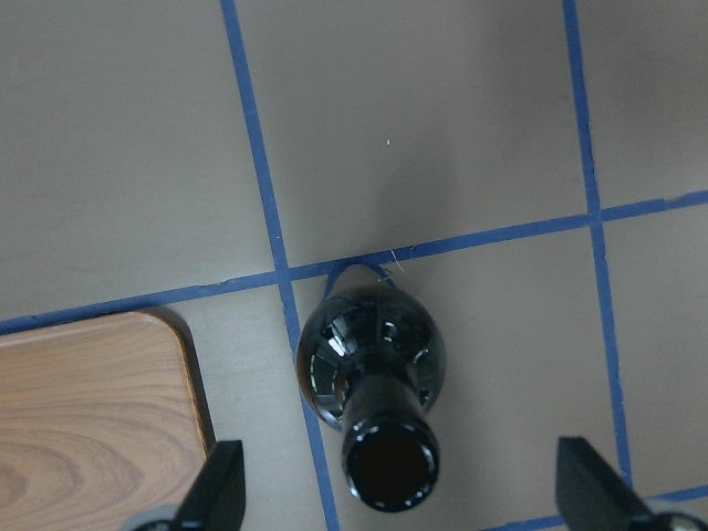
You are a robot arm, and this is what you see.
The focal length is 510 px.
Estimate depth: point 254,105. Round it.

Maybe 37 centimetres.

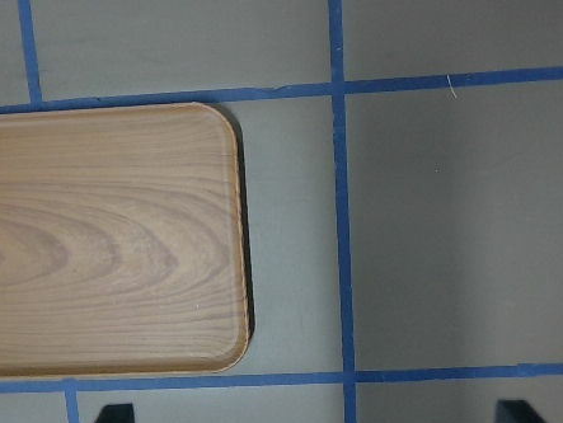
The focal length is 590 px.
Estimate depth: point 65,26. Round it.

Maybe 46 centimetres.

